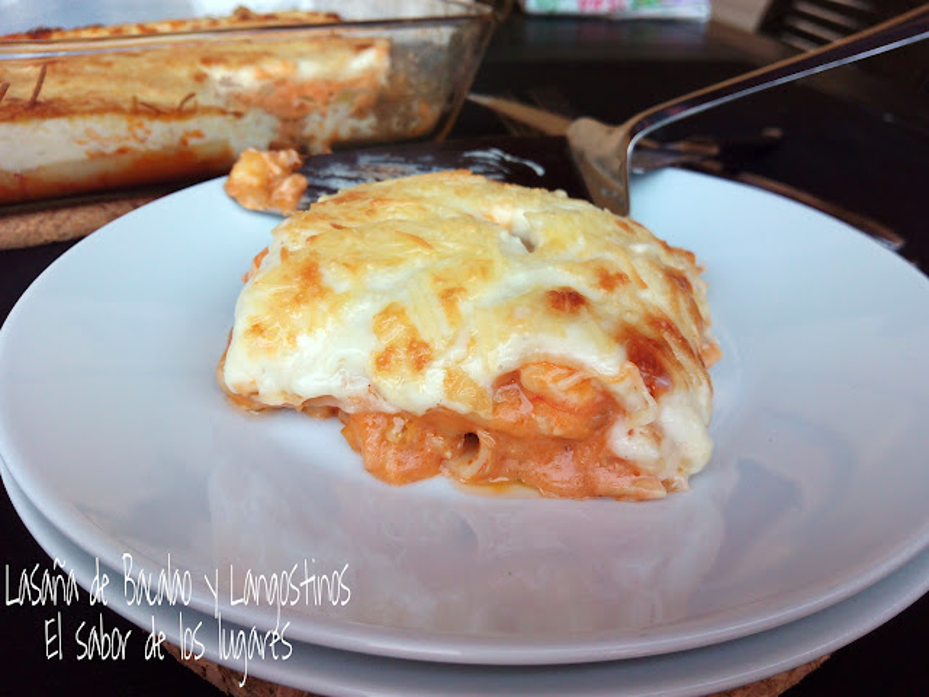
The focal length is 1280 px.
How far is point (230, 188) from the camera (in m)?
0.385
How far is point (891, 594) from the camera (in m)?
0.254
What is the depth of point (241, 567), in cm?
24.7
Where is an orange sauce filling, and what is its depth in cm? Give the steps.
Position in the image: (505, 445)
Opposite edges: (343, 433), (662, 485)
Span in pixels = √((662 − 343)² + (485 − 433)²) = 323 px
Actual span ≈ 7.3 cm
Distance from the camera = focal length × actual span / span in pixels = 1280 × 7.3 / 323 = 28.9 cm
